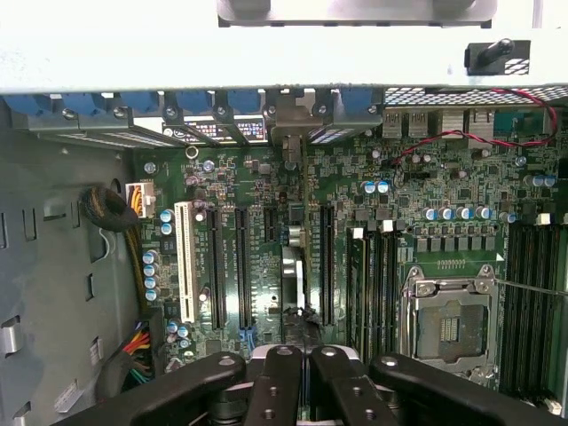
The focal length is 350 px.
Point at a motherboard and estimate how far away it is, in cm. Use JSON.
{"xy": [395, 252], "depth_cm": 25.7}
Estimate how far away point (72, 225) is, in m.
0.18
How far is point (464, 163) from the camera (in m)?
0.26
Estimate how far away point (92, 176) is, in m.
0.20
